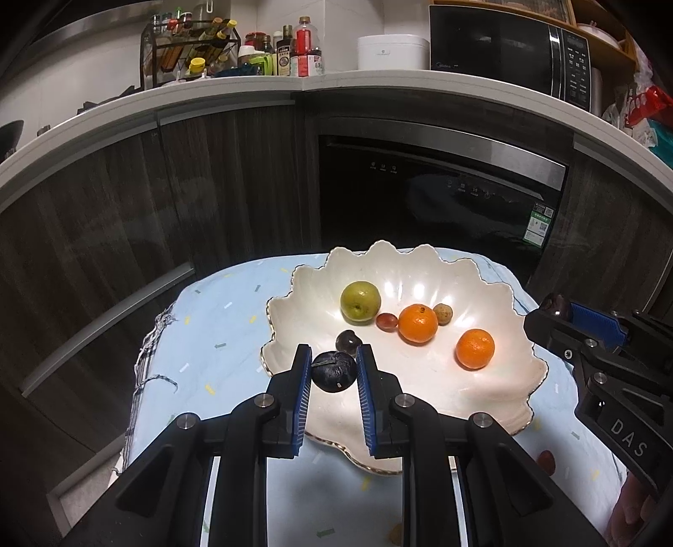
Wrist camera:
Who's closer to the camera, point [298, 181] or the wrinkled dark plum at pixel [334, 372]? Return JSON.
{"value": "wrinkled dark plum at pixel [334, 372]"}
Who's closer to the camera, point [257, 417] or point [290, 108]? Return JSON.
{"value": "point [257, 417]"}
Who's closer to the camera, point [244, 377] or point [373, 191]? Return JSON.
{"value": "point [244, 377]"}
